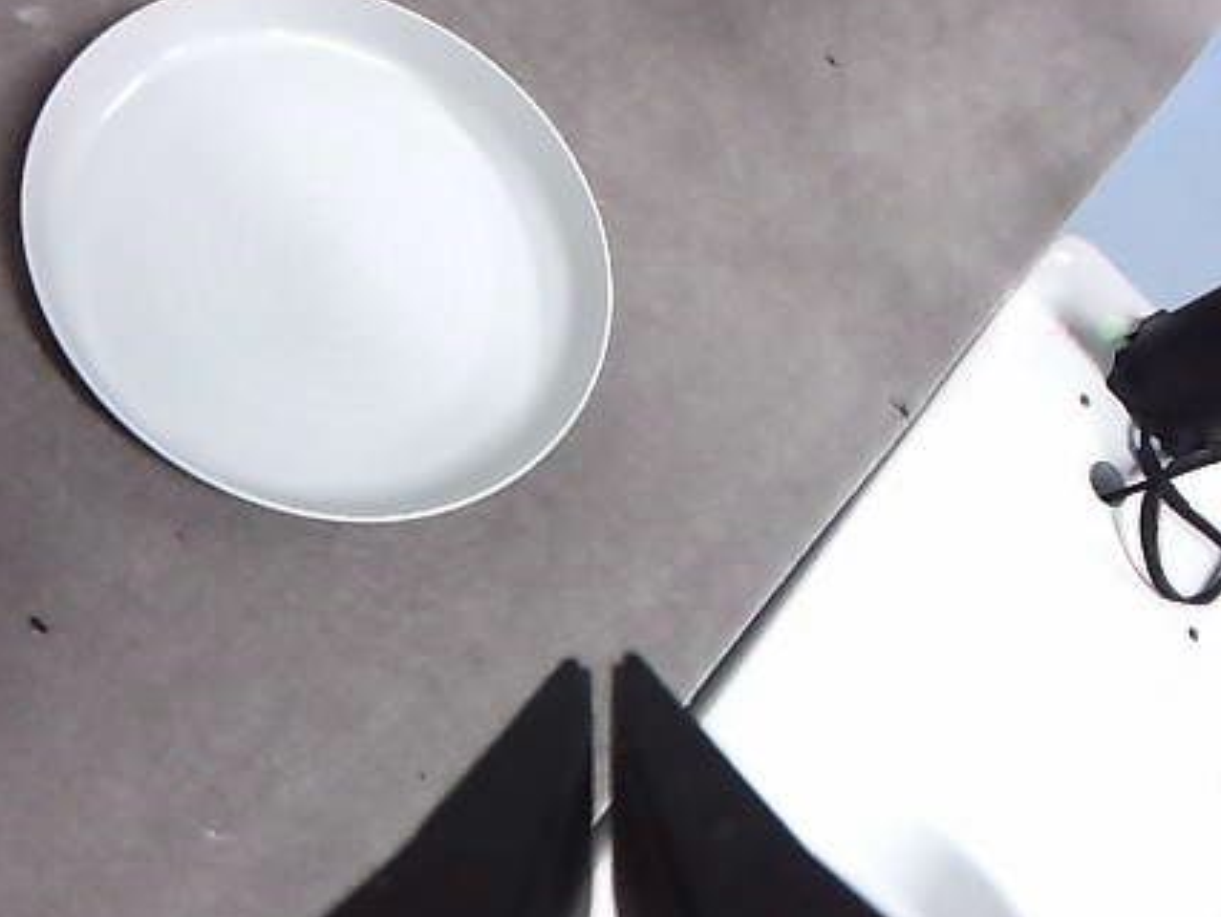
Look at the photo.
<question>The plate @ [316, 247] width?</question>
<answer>18.9 centimetres</answer>
